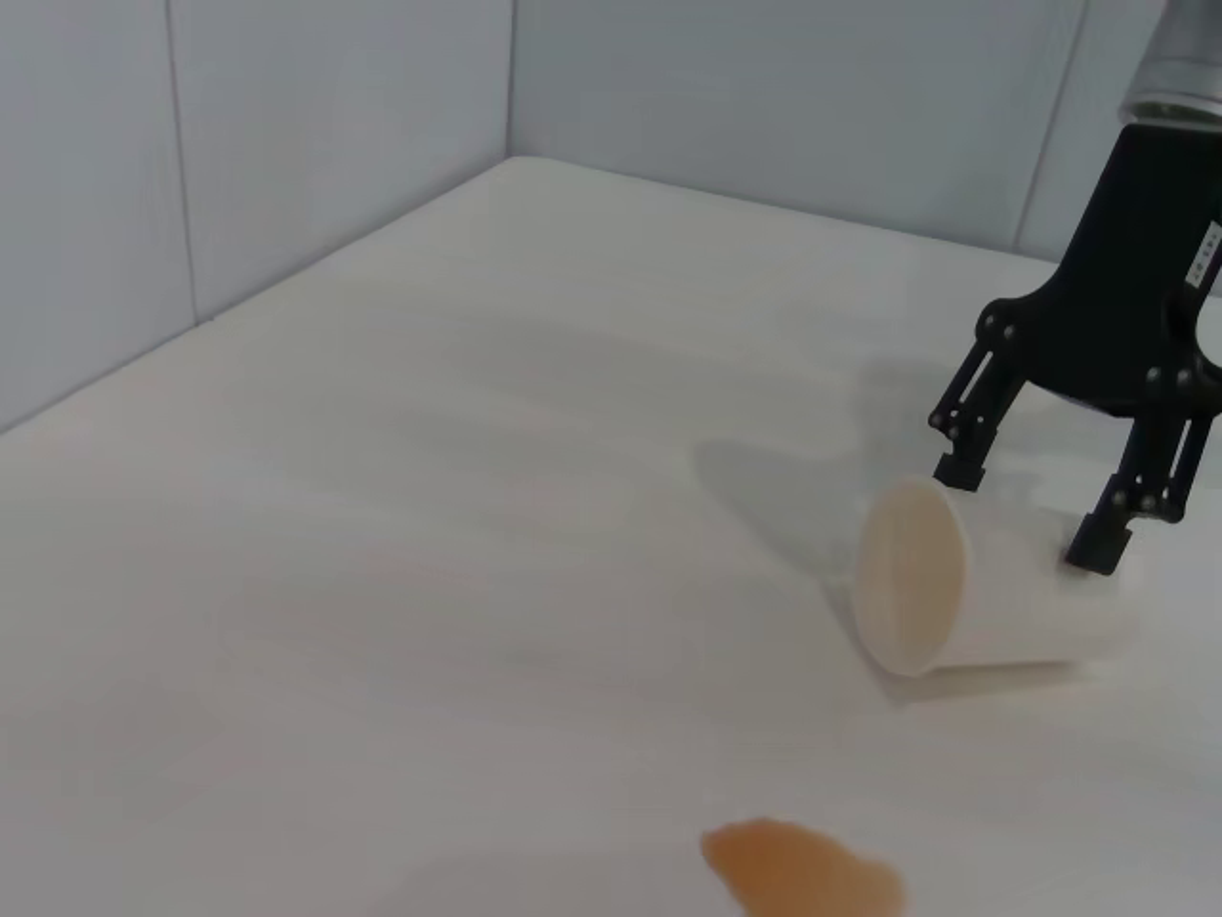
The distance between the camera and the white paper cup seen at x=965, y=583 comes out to 0.397 metres.
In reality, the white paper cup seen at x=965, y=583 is 0.056 metres wide.
